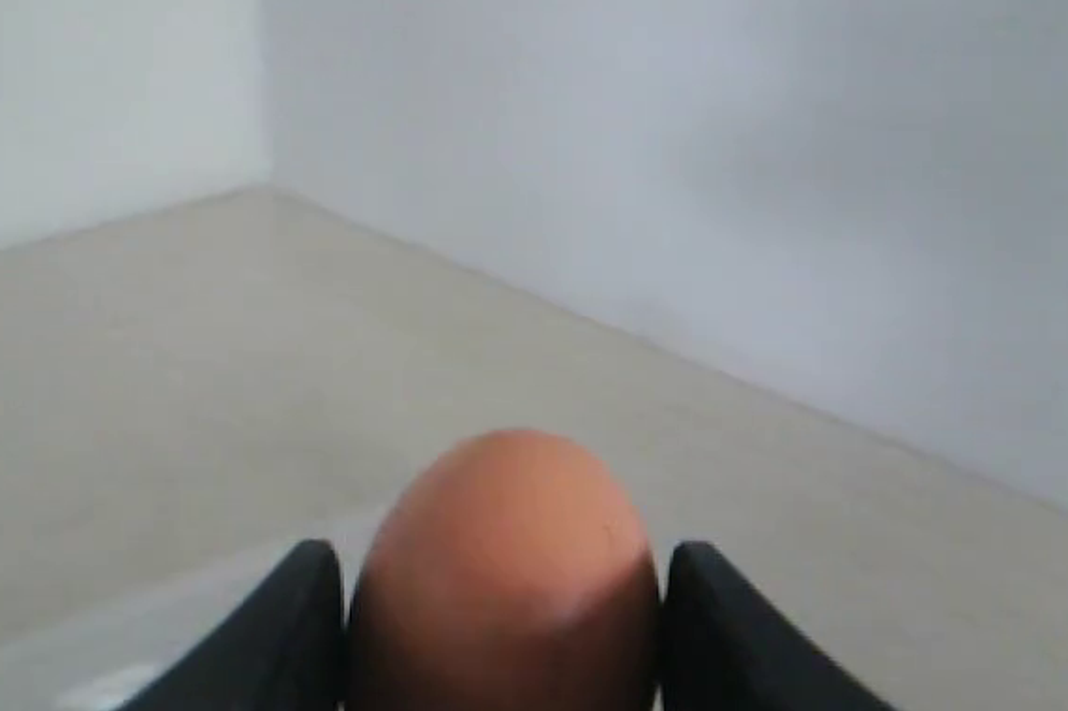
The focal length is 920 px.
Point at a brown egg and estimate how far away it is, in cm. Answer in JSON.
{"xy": [505, 605], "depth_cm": 10.3}
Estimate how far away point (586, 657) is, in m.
0.104
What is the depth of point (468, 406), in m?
0.545
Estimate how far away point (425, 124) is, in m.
0.692
